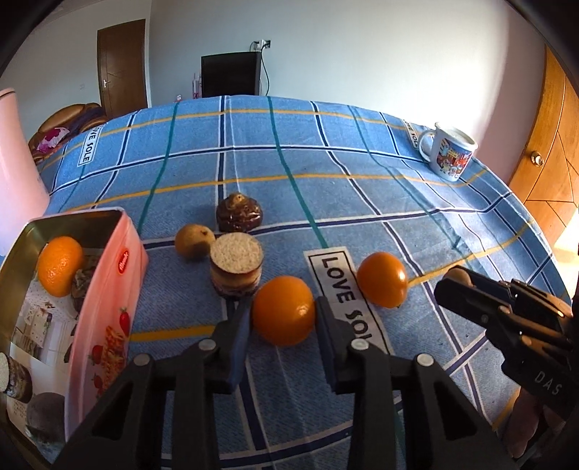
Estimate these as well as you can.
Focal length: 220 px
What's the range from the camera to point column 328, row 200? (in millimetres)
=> 222 millimetres
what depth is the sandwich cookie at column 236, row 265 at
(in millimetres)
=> 122 millimetres
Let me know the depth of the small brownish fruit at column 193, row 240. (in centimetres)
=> 14.2 centimetres
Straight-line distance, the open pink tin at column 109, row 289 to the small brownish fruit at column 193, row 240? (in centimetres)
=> 6.6 centimetres
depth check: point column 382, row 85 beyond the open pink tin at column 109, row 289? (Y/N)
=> Y
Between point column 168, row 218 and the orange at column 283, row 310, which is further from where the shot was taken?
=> point column 168, row 218
